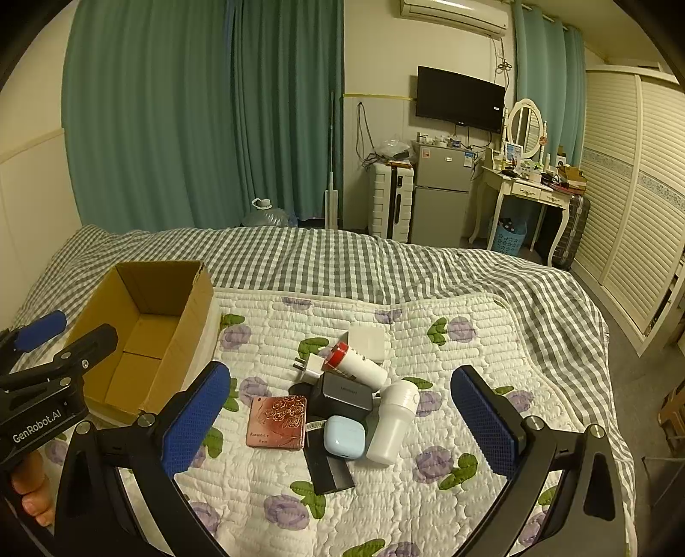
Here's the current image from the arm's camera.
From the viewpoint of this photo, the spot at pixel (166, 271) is 0.313 metres away.
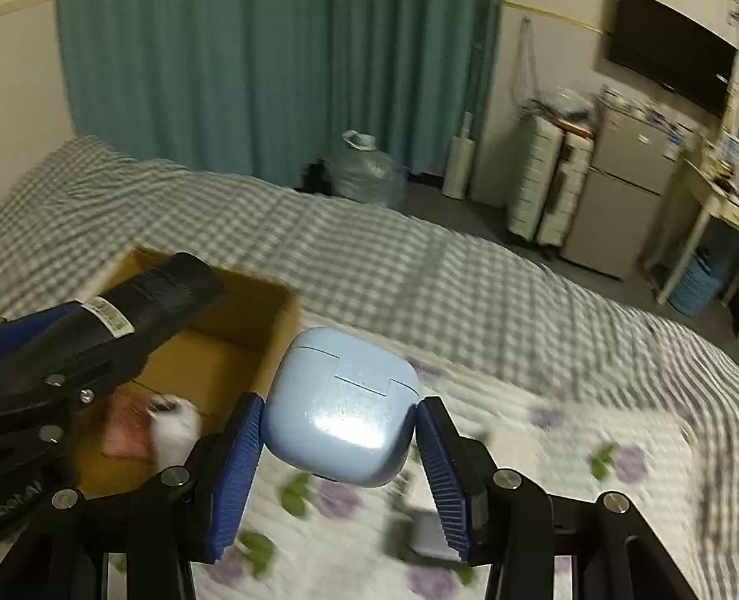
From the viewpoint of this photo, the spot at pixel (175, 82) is 1.027 metres away.
